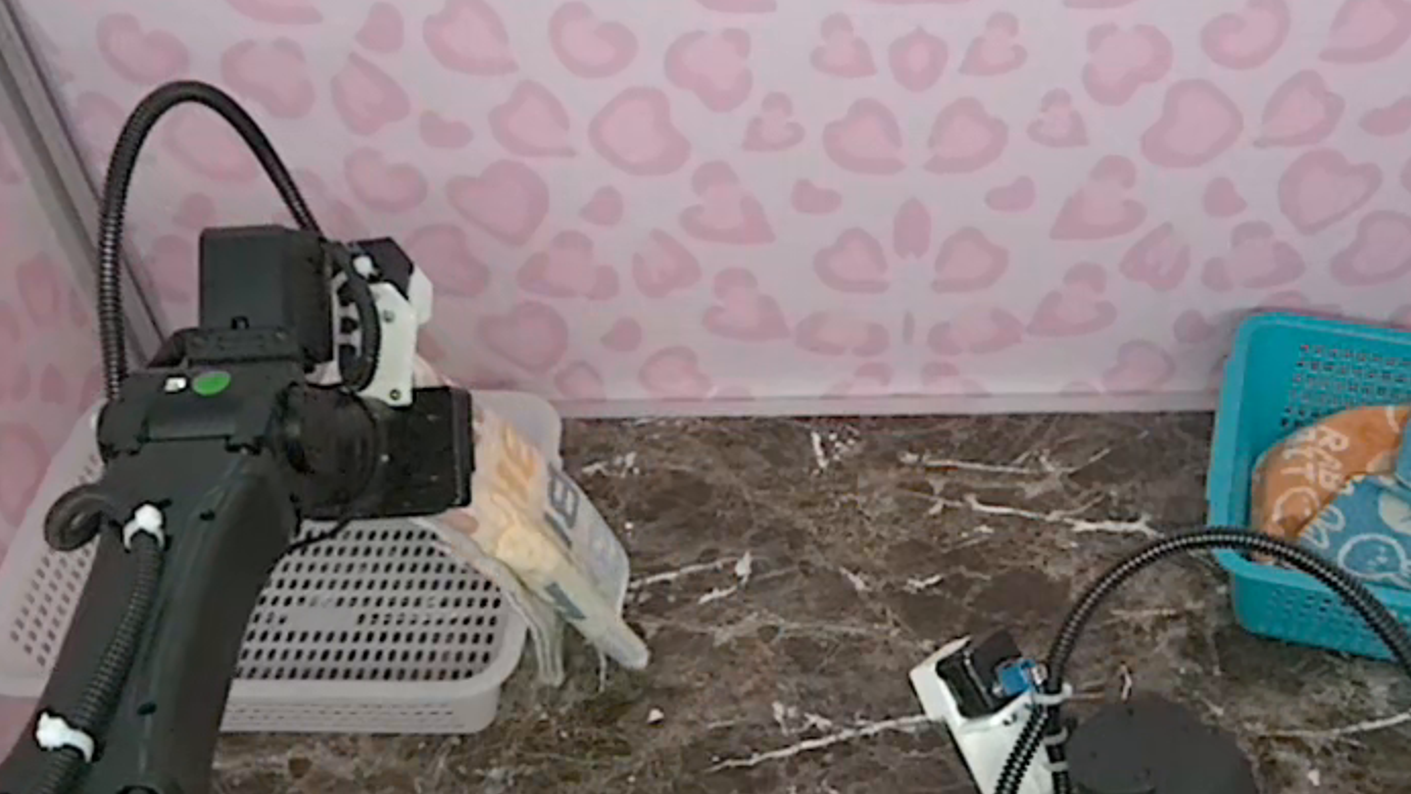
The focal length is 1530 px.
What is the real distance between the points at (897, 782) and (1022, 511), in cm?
26.0
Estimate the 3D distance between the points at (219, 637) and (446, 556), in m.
0.292
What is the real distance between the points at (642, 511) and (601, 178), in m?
0.249
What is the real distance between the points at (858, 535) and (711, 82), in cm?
34.3
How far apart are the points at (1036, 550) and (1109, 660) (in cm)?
11.1
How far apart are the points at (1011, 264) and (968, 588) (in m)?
0.255
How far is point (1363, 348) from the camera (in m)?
1.148
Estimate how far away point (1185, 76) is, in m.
1.045
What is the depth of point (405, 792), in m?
1.017
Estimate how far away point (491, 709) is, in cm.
103.5
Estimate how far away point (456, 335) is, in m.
1.216
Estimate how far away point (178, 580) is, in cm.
56.3
